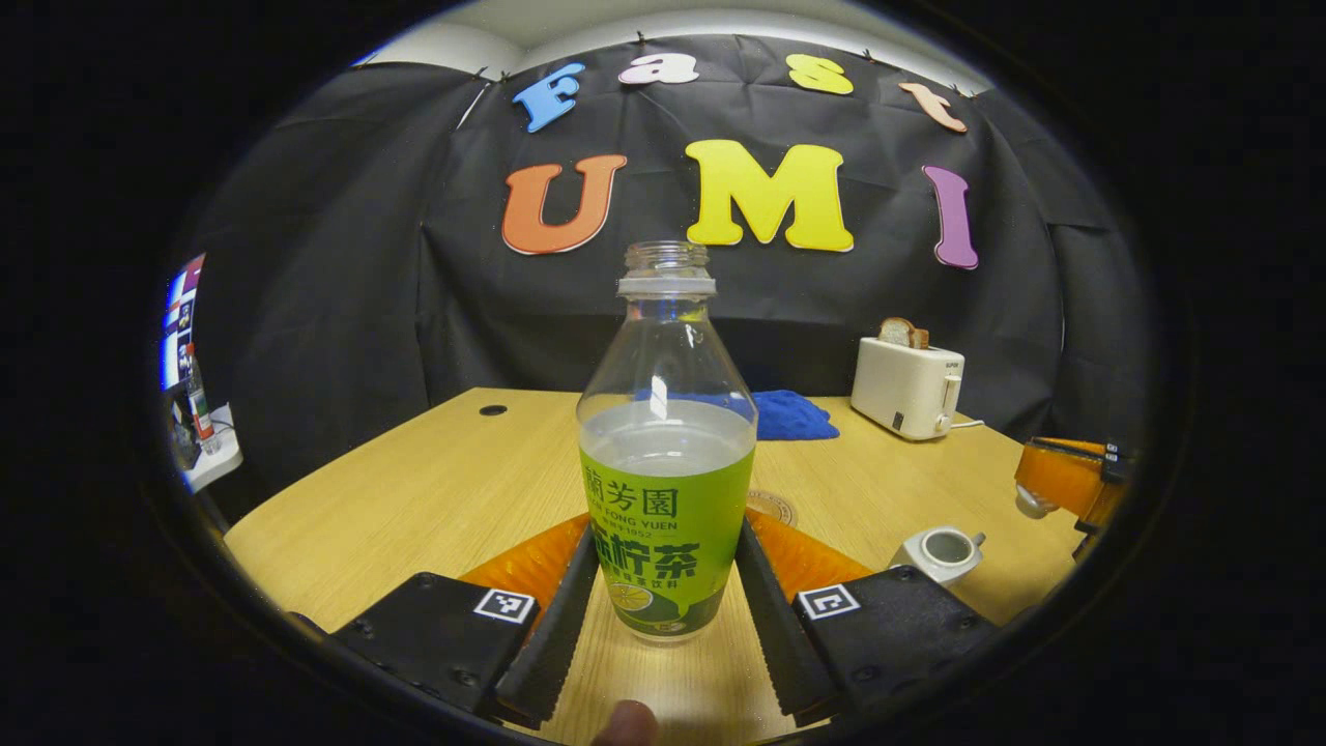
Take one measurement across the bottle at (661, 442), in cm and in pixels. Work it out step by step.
Physical size ≈ 5.2 cm
Endpoints: (579, 442), (755, 442)
Size in pixels = 755 - 579 = 176 px
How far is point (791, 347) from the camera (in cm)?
59.5
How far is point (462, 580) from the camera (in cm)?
6.4
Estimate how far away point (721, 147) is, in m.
0.51
